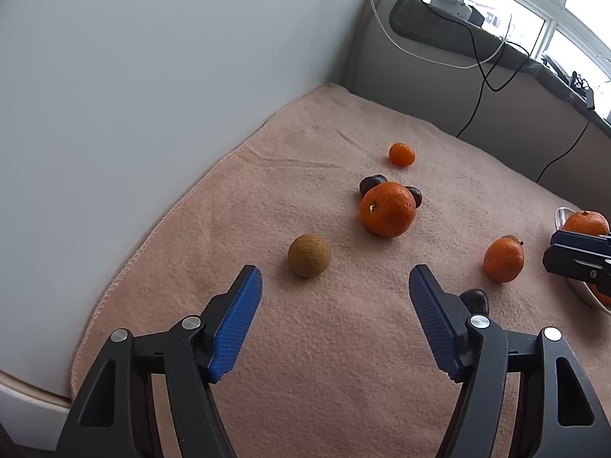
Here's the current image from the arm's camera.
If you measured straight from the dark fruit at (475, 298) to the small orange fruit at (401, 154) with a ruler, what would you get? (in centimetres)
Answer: Approximately 16.9cm.
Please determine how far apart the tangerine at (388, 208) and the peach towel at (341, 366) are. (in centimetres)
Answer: Approximately 10.8cm.
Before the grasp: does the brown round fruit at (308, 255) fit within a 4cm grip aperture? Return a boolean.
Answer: True
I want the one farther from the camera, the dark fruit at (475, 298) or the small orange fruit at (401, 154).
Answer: The small orange fruit.
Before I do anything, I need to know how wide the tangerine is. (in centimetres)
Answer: Approximately 3.9cm.
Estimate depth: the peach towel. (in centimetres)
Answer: Approximately 11.9cm.
